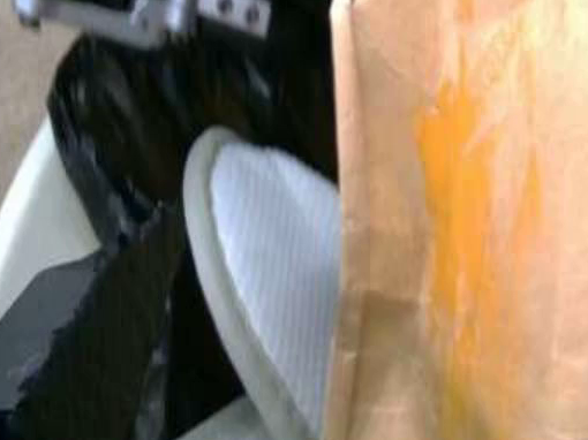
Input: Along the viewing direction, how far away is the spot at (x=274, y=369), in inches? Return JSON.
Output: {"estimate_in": 6.9}
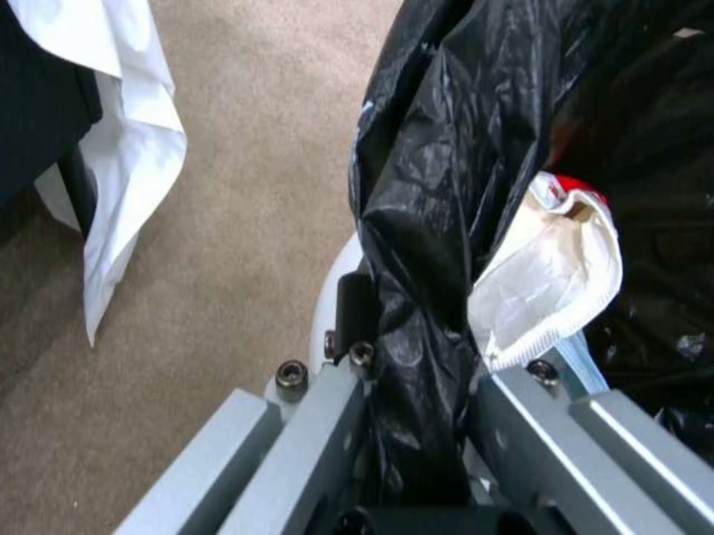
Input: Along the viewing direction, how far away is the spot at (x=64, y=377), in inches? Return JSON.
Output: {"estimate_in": 17.0}
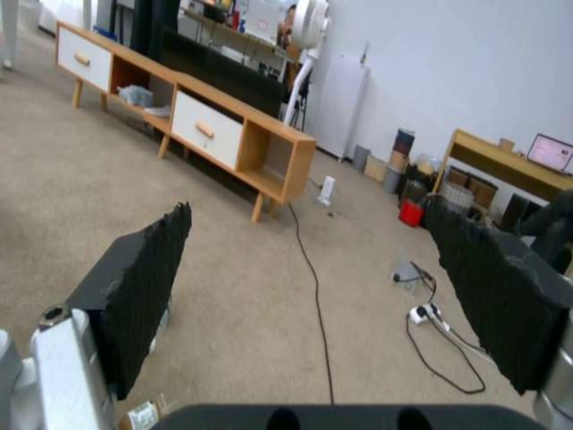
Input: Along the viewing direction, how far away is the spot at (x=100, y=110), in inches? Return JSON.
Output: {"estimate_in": 79.3}
